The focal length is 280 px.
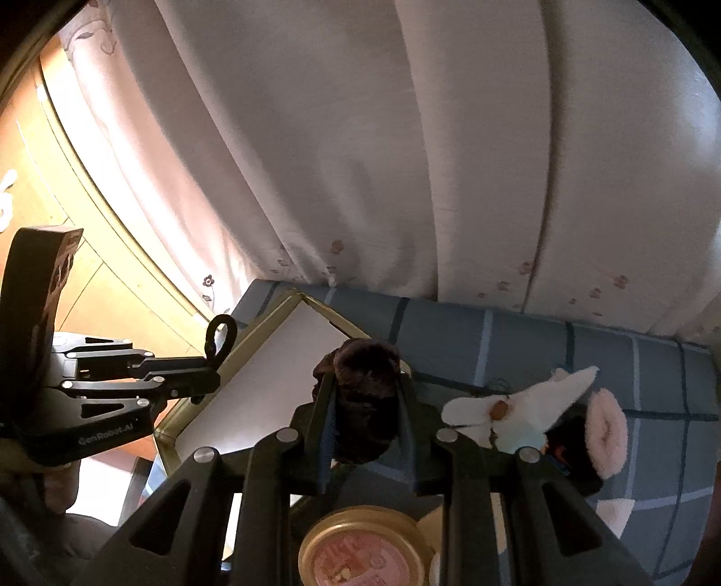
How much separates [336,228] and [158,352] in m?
1.119

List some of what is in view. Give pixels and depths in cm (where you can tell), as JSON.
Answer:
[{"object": "blue checked cloth", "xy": [517, 343], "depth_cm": 26.9}, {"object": "brown fluffy scrunchie", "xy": [367, 374], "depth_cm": 10.5}, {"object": "white flower-shaped plush", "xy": [517, 406], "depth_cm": 21.3}, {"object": "black hair tie", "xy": [221, 336]}, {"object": "pink scrunchie", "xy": [605, 433]}, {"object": "round gold-lidded tin", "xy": [360, 550]}]

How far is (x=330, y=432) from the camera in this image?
0.292 feet

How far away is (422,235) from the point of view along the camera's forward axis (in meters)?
0.288

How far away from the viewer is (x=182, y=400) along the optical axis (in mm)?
280

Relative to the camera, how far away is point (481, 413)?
0.229m

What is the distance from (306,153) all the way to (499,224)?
18.5 centimetres

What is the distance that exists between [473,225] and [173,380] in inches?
9.94

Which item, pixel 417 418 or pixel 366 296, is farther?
pixel 366 296

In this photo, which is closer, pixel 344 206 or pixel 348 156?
pixel 348 156

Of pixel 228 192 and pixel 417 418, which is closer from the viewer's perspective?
pixel 417 418

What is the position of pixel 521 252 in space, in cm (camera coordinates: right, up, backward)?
(14.5, 5.3, -22.2)

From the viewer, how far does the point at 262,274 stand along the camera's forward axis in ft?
1.391

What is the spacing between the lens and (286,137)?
20.5cm

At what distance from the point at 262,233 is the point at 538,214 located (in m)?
0.309

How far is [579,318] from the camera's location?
0.841ft

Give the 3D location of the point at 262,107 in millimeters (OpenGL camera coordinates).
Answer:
(-84, 169, -175)

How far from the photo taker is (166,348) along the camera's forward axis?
0.997 metres
